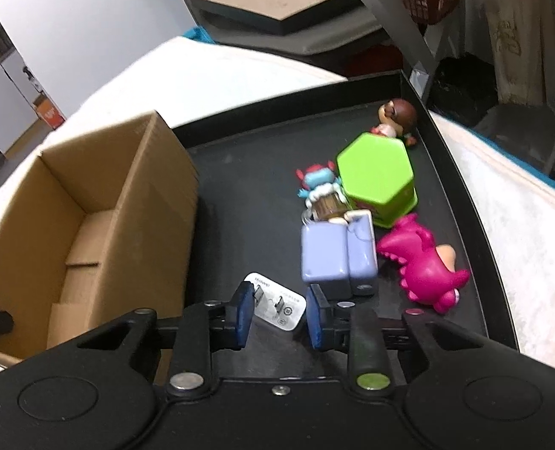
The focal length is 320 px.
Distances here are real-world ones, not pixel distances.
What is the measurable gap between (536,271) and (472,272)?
5.0cm

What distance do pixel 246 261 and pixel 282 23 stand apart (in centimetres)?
43.7

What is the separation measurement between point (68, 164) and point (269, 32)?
1.430ft

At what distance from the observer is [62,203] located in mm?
275

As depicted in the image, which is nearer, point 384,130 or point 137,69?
point 384,130

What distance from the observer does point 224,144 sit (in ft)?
1.048

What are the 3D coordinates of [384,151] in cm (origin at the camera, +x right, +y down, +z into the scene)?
(6.8, -4.6, 19.1)

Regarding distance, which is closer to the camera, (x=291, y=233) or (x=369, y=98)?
(x=291, y=233)

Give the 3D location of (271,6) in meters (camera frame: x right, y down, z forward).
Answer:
(-0.013, -0.458, 0.553)

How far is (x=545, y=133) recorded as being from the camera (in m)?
0.545

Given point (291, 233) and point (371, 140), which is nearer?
point (371, 140)

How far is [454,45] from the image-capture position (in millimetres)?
553

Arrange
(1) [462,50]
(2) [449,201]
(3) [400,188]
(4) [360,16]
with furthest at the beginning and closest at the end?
(1) [462,50] → (4) [360,16] → (2) [449,201] → (3) [400,188]

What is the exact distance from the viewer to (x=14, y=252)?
20.9 centimetres

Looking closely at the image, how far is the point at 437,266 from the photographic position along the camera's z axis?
165 mm

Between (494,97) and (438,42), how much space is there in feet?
0.532

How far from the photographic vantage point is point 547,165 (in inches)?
17.78

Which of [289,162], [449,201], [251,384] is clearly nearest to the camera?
[251,384]

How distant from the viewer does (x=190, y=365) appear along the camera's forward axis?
6.3 cm

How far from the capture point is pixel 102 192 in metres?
0.283

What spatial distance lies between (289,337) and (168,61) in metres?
0.564

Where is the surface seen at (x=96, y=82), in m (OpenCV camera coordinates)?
(-0.904, -0.695, 1.273)

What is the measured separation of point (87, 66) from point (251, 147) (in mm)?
1443
